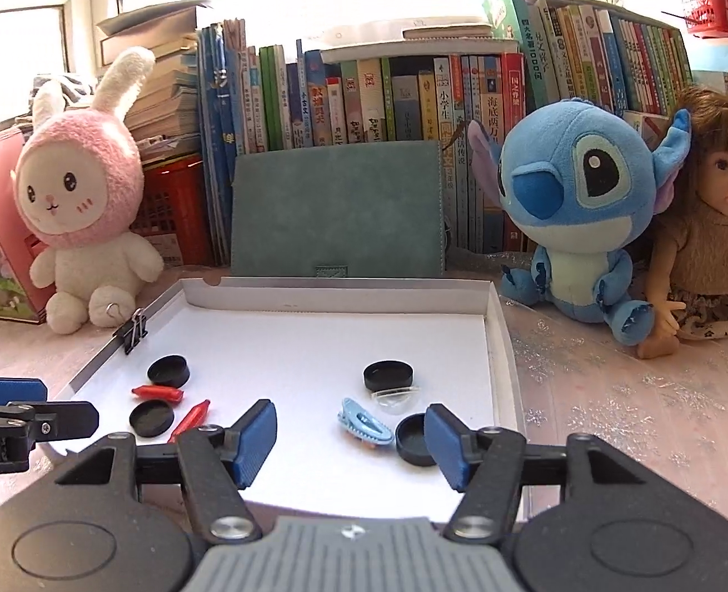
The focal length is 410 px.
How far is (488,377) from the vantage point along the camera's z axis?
0.277 metres

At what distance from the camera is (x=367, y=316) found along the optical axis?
36.0cm

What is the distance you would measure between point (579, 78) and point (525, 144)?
0.191m

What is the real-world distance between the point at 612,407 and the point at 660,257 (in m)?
0.157

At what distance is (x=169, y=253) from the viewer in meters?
0.480

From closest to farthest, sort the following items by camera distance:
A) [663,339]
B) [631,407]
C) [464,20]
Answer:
[631,407] → [663,339] → [464,20]

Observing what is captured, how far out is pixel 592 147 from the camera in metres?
0.249

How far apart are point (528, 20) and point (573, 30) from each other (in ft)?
0.192

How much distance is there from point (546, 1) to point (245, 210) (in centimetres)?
40.5

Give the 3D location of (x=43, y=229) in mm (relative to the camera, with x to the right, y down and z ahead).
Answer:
(-339, -74, 339)

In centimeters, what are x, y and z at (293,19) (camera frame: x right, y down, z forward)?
(-12.1, -48.7, 60.2)

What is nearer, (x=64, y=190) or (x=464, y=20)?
(x=64, y=190)

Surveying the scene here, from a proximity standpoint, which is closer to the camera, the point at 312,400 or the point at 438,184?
the point at 312,400

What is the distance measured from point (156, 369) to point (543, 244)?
1.080ft

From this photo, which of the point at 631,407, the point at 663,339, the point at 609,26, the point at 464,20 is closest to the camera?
the point at 631,407

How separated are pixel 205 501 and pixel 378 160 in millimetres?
368

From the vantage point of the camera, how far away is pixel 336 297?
364 millimetres

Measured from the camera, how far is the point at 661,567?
0.122 ft

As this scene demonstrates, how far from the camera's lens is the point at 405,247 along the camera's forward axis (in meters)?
0.381

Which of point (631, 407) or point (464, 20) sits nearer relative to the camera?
point (631, 407)

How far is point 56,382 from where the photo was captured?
289 mm

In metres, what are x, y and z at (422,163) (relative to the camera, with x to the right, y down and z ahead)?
(0.056, -0.127, 0.380)

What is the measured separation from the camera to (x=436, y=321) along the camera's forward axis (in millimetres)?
342
